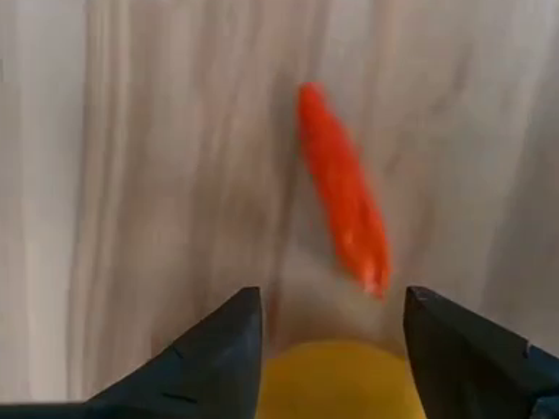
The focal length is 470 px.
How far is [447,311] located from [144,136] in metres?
0.087

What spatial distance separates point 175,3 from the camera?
0.117 m

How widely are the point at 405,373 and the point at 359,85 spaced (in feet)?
0.245

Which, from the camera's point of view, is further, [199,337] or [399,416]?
[399,416]

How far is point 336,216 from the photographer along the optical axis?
118mm

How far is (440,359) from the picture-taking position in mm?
83

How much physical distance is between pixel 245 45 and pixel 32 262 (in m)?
0.086

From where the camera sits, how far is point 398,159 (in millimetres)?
124

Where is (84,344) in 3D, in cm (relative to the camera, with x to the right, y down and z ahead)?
(-5.9, 4.1, 14.2)

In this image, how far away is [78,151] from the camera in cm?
12.7

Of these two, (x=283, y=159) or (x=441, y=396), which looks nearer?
(x=441, y=396)

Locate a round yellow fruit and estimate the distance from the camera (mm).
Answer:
(332, 398), 108 mm

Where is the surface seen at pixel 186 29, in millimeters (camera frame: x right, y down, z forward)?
(-23, -45, 119)

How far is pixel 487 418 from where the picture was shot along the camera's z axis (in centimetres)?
6.7

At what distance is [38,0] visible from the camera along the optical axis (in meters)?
0.118

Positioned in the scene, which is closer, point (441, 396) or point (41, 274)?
point (441, 396)

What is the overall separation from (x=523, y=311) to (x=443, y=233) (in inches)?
1.40

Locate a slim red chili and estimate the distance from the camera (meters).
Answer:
(343, 190), 0.117 meters

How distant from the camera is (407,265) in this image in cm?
13.1
